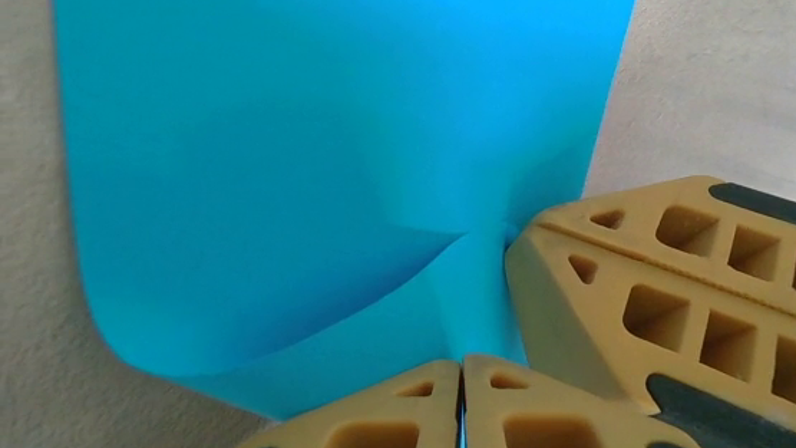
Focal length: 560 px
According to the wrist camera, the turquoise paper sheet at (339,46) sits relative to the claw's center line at 55 millimeters up.
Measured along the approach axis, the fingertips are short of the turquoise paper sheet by 5 millimeters.
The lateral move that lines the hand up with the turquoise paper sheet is 16 millimeters to the left.
